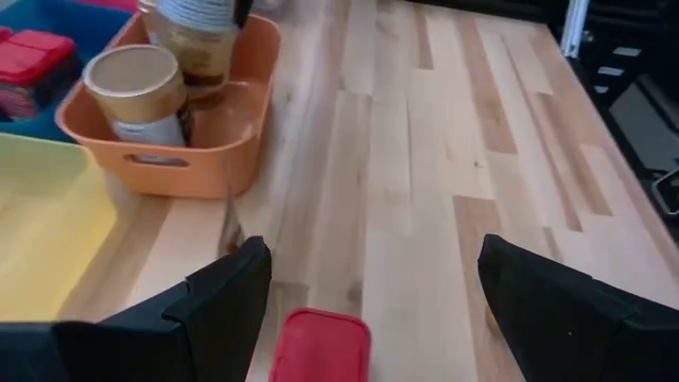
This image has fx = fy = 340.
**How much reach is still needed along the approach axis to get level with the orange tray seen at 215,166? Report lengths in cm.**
16.2 cm

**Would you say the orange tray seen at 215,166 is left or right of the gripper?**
left

